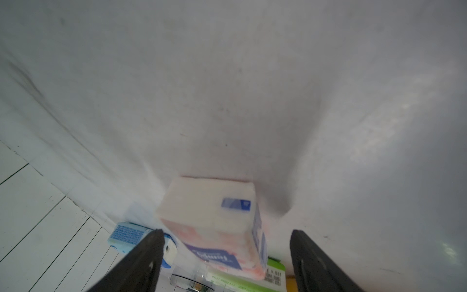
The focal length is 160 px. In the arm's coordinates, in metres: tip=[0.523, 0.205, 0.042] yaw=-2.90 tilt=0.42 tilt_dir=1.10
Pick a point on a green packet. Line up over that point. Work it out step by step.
Green packet: at (278, 279)
Going straight down, the gripper lands at: (228, 239)
Error right in the picture ~ 0.046 m
Error up in the picture ~ -0.084 m
Picture right, in the arm's axes = (cos(yaw), sin(yaw)) = (cos(-2.90), sin(-2.90)) = (-0.971, -0.239)
Picture up, in the arm's axes = (-sin(yaw), cos(yaw)) = (0.239, -0.971)
Move = error right * picture right + error up * picture up = 0.046 * (-0.971, -0.239) + (-0.084) * (0.239, -0.971) = (-0.065, 0.071) m
Goal = tip + move = (0.523, 0.205) + (-0.065, 0.071) = (0.458, 0.276) m
Distance to move = sqrt((-0.065)**2 + 0.071**2) = 0.096 m
Lined up already (within 0.02 m)? 0.096 >= 0.02, so no
